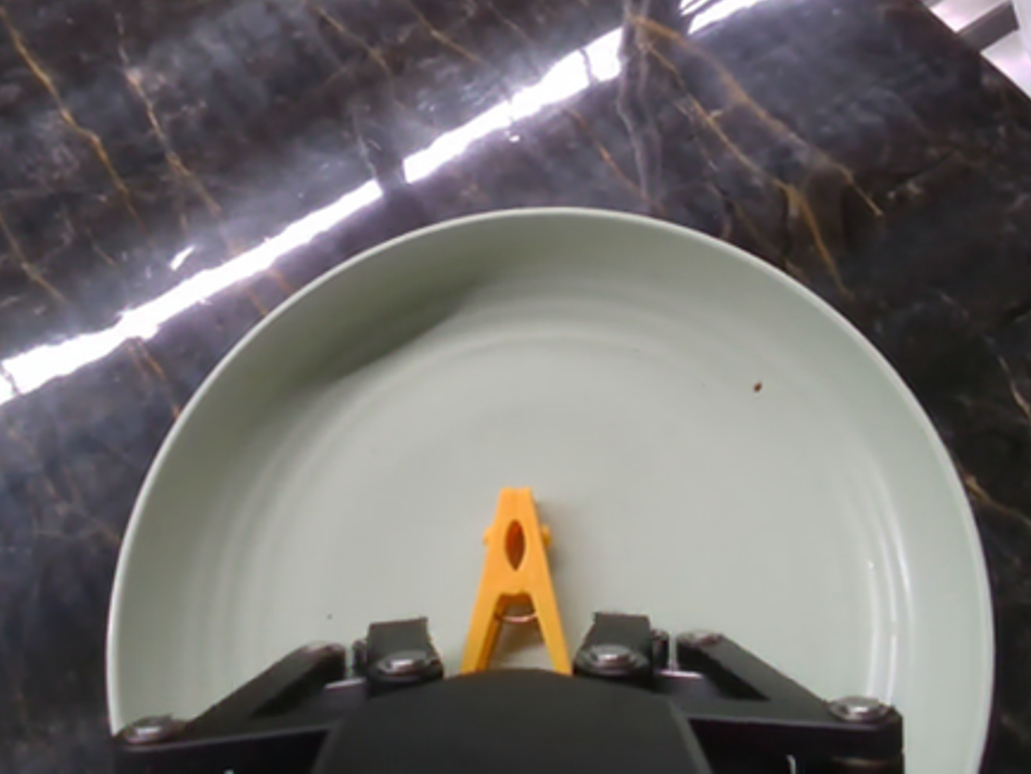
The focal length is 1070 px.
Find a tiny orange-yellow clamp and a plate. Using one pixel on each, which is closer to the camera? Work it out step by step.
Tiny orange-yellow clamp: pixel (515, 572), depth ~ 26.0 cm
Plate: pixel (570, 353), depth ~ 29.3 cm
Compare the depths: 26.0 < 29.3
Closer: tiny orange-yellow clamp
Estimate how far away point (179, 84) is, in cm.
35.3
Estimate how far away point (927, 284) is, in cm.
29.9
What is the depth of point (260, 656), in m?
0.266
